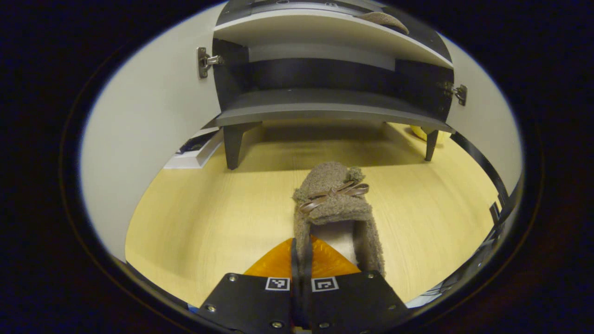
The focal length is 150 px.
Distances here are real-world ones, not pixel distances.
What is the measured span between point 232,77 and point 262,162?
0.225 meters

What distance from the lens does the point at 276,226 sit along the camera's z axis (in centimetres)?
19.4

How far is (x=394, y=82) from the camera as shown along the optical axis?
0.324 meters

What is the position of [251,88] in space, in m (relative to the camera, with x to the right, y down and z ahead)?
(-0.134, -0.261, 0.346)

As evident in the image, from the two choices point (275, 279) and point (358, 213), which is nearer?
point (275, 279)

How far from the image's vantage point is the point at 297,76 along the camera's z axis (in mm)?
334

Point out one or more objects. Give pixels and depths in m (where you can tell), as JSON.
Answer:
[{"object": "shoe cabinet", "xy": [325, 109], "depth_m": 0.191}, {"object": "brown fuzzy shoe", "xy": [335, 199]}]

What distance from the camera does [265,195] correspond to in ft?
0.779

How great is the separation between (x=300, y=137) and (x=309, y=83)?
0.600 ft

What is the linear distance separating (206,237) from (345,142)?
0.366m

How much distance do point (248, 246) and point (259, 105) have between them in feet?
0.796

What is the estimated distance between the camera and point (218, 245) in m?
0.166

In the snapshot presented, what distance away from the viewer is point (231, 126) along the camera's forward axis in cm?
24.3

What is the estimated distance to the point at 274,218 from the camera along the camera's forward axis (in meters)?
0.204

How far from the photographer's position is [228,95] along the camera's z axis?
0.234 meters

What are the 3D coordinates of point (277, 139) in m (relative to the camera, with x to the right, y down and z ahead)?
(-0.054, -0.086, 0.367)

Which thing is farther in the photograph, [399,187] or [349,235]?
[399,187]

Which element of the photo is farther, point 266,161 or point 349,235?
point 266,161
